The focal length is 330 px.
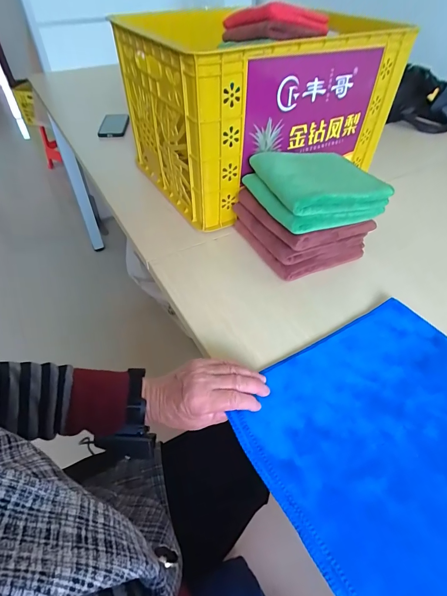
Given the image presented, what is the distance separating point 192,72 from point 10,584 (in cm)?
59.9

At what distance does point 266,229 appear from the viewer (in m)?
0.56

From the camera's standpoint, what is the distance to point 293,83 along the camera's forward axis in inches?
22.58

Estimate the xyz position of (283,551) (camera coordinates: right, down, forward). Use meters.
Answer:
(0.175, 0.736, 0.959)

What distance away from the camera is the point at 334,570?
0.29 meters

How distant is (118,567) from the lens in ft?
0.53

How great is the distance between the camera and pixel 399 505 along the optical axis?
323 mm

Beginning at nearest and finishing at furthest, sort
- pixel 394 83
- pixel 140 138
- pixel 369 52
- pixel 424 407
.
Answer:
pixel 424 407 → pixel 369 52 → pixel 394 83 → pixel 140 138

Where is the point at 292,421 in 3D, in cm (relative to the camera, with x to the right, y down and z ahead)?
(7.9, 14.2, 38.2)

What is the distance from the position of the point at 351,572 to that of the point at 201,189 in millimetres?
575

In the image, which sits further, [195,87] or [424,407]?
[195,87]

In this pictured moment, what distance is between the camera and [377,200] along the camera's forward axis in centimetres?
51.2

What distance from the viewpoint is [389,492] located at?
1.085 feet

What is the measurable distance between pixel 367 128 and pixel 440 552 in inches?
30.20

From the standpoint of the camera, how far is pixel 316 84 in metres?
0.60

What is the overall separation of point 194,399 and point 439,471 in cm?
26.6

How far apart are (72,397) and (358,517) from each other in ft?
1.04

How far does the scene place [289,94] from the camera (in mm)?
581

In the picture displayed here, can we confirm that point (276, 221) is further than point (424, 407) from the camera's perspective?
Yes

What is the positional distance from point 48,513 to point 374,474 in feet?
1.02

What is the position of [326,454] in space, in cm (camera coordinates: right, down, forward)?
(11.1, 16.8, 35.6)

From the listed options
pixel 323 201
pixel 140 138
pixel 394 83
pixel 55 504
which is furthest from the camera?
pixel 140 138
